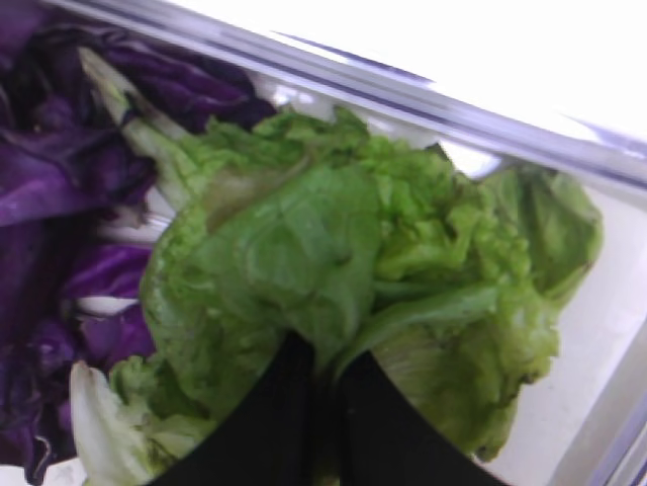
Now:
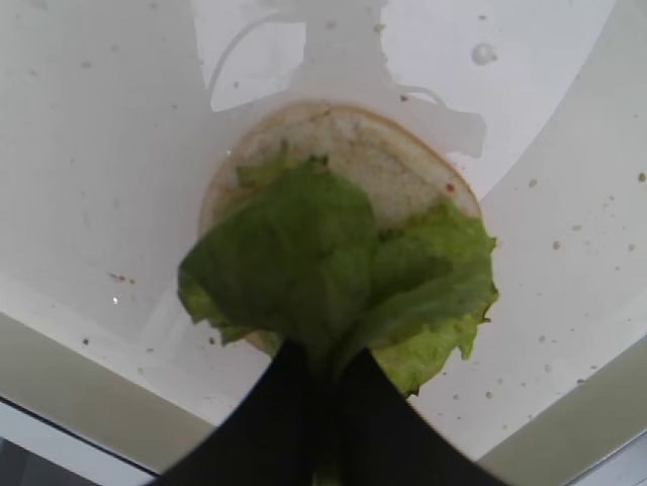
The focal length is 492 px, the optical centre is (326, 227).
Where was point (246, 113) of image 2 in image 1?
out of view
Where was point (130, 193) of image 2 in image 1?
out of view
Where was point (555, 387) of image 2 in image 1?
out of view
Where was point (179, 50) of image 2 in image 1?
out of view
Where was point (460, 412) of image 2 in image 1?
out of view
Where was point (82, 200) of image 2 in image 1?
out of view
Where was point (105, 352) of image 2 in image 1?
out of view
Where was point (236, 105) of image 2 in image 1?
out of view
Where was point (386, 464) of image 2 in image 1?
on the gripper
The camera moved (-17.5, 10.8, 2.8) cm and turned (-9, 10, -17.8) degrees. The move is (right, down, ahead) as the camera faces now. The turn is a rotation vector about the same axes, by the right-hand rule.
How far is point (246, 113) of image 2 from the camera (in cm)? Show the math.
Match in image 1: out of view, so can't triangulate
Estimated depth ≈ 15.0 cm
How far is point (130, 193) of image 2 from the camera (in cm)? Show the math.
Match in image 1: out of view, so can't triangulate
Estimated depth ≈ 16.3 cm
